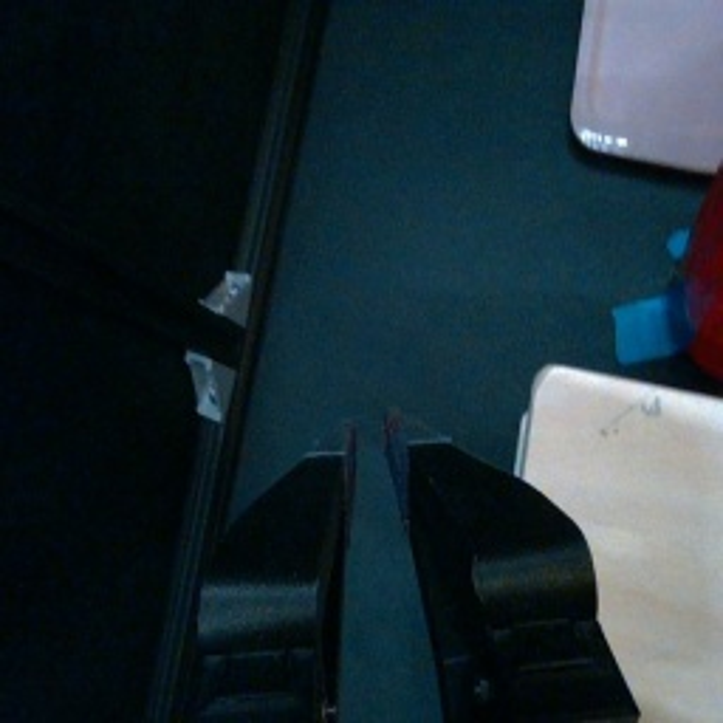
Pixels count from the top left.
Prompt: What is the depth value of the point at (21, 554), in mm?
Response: 216 mm.

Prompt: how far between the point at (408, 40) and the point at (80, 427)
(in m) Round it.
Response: 0.27 m.

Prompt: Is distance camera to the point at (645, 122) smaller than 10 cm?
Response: No.

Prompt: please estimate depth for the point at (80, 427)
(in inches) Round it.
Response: 9 in.

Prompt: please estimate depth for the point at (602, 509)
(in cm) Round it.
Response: 13 cm.

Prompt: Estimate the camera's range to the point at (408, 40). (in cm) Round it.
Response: 29 cm.

